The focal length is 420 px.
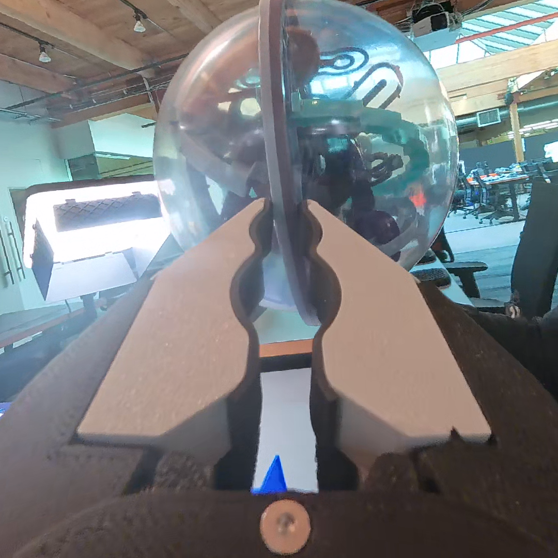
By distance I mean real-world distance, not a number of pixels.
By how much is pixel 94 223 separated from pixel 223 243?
0.56 m

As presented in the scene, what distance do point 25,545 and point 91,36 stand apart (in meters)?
5.53

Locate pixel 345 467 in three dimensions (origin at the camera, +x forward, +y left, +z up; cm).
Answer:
(44.7, -6.8, -18.9)

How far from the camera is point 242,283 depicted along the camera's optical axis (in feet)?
0.32

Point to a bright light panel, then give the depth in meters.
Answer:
(93,230), 0.604 meters

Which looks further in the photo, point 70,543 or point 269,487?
point 269,487

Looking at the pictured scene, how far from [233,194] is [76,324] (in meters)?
2.37

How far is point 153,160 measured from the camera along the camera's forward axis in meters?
0.17

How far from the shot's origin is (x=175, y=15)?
453.9 cm

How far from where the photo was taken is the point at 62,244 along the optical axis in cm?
60.5

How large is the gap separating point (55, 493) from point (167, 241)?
727 mm

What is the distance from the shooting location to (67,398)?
0.238 feet

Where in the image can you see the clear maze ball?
(361, 155)

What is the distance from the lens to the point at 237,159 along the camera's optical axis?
0.15 meters

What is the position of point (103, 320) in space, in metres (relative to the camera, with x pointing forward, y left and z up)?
(0.087, 0.036, -0.008)

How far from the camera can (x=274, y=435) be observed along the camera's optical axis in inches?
28.41

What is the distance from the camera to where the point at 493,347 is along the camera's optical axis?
80mm
